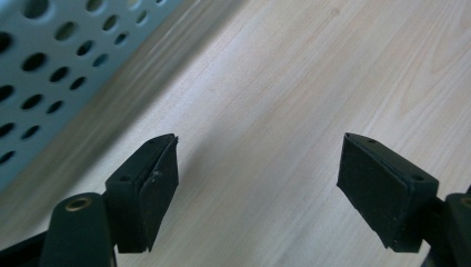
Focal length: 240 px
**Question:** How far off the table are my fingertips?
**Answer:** About 35mm

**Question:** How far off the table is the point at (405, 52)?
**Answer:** About 0mm

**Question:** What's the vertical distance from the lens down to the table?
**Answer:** About 146mm

